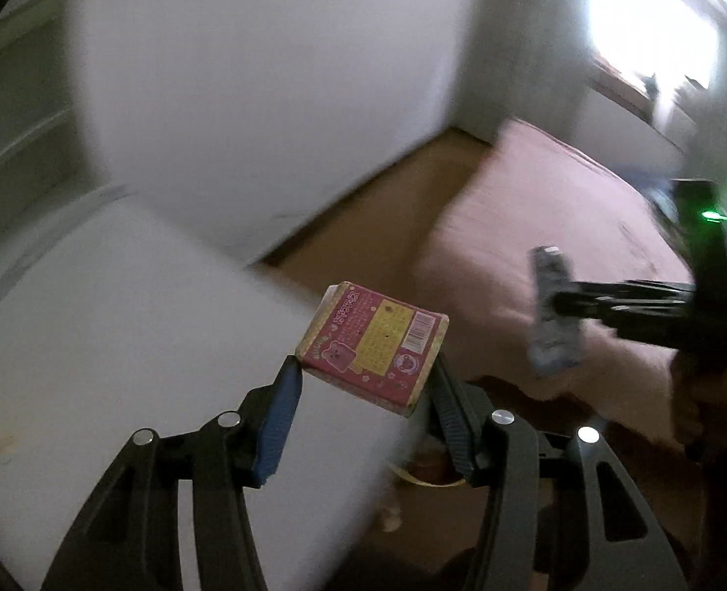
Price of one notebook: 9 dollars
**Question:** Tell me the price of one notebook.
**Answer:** One notebook costs 9 dollars.

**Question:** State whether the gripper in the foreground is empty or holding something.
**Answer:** The gripper is holding something.

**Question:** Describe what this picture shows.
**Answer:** A black gripper holds a small pink and yellow box beside a white surface, while another black device with a green light is at the right in front of a pink covering, with a bright window behind.

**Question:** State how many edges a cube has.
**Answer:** A cube has 12 edges.

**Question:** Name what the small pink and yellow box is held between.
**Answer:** The gripper's two black fingers

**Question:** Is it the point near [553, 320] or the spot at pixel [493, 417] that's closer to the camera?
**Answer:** The spot at pixel [493, 417], it seems.

